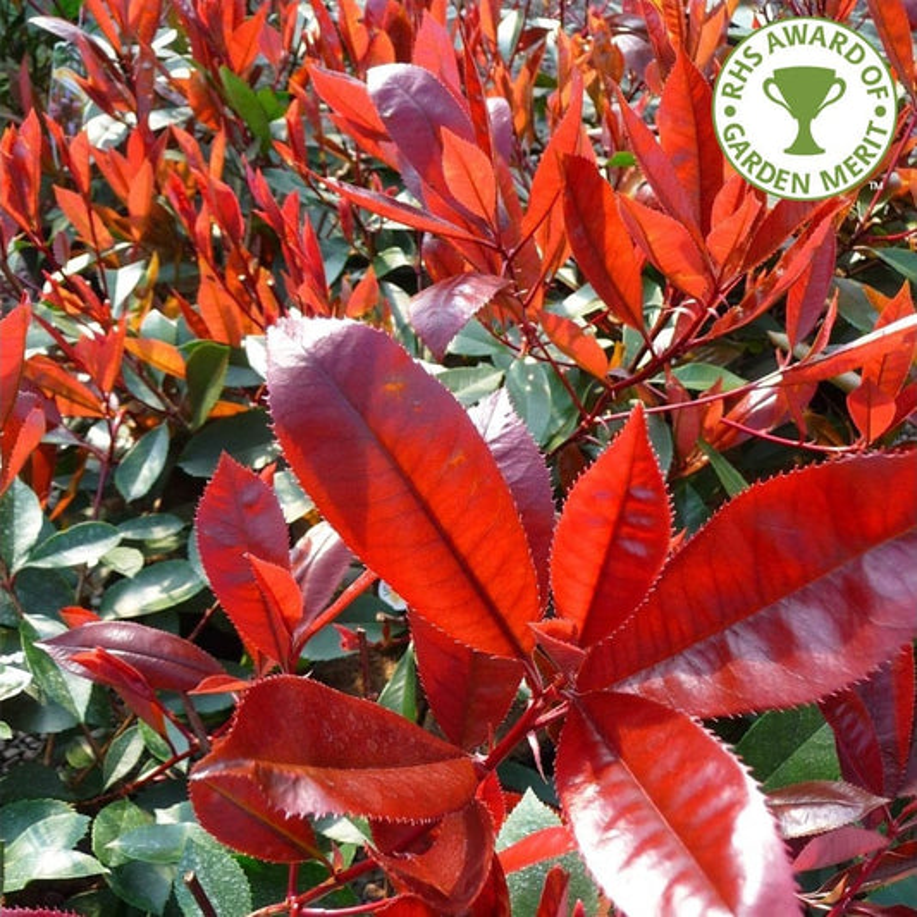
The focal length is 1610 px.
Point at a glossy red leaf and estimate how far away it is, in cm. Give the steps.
Location: (403, 480)
Edges: (286, 322), (527, 649)
Size in the image = sqrt((527 - 286)**2 + (649 - 322)**2) = 406 px
Actual size ~ 8.9 cm
Depth = focal length * actual size / size in the image = 1610 * 8.9 / 406 = 35.3 cm
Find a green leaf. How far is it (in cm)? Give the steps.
Location: (790, 747)
Edges: (737, 749), (833, 747)
Size in the image = sqrt((833 - 737)**2 + (749 - 747)**2) = 96 px
Actual size ~ 2.9 cm
Depth = focal length * actual size / size in the image = 1610 * 2.9 / 96 = 48.6 cm
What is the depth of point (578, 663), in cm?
35.9
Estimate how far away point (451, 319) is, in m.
0.467
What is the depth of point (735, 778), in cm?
33.3
